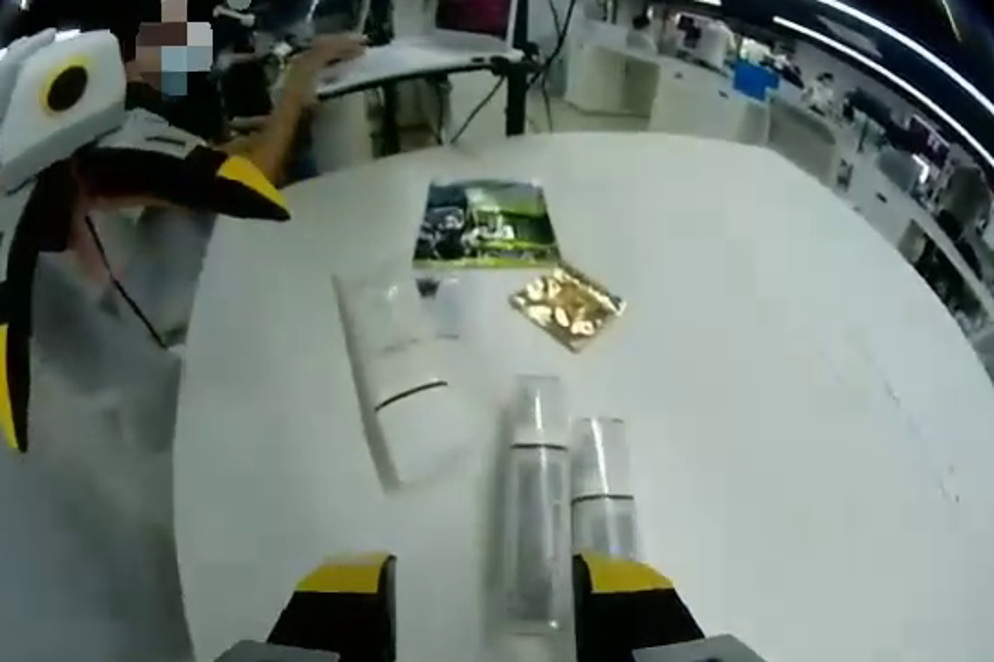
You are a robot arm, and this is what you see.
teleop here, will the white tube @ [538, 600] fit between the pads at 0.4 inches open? No
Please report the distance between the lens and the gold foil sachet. 10.6 inches
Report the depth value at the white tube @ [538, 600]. 5.4 inches
